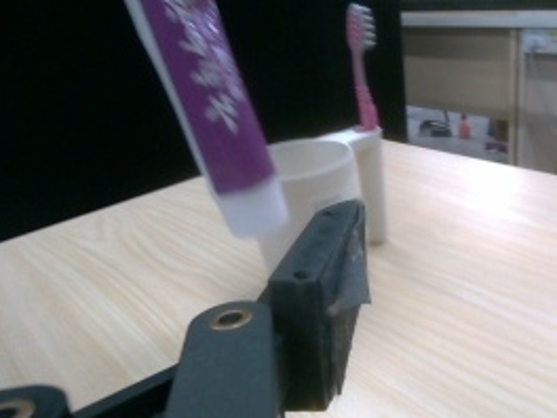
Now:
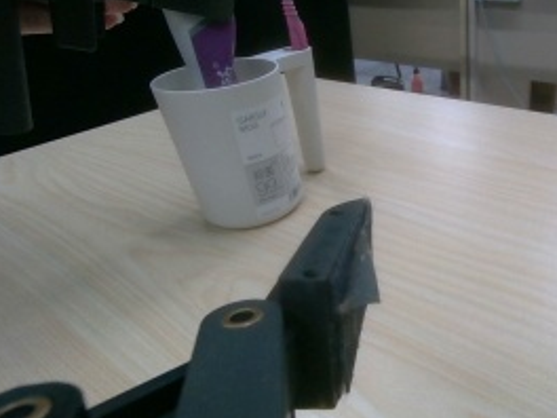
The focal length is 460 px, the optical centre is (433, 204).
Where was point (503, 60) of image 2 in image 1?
[552, 110]
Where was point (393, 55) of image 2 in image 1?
[442, 103]
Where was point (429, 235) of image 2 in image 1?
[491, 321]
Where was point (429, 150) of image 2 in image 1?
[487, 223]
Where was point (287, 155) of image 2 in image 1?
hidden
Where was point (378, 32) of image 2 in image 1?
[430, 81]
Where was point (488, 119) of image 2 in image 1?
[545, 189]
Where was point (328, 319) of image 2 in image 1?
on the gripper
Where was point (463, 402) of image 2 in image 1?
out of view
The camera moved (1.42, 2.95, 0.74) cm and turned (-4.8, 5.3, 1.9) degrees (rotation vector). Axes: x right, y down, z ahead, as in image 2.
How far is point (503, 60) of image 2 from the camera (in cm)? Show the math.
In image 1: (552, 110)
Lens distortion: small
Corrected for the turn = (552, 110) rotated by (4.8, -5.3, -1.9) degrees = (506, 68)
Shift in y = 68 - 60 = 8 px, too small to triangulate
Estimated depth ≈ 172.7 cm
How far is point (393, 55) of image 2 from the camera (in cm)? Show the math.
In image 1: (442, 103)
Lens distortion: small
Corrected for the turn = (442, 103) rotated by (4.8, -5.3, -1.9) degrees = (395, 62)
Shift in y = 62 - 55 = 7 px, too small to triangulate
Estimated depth ≈ 193.9 cm
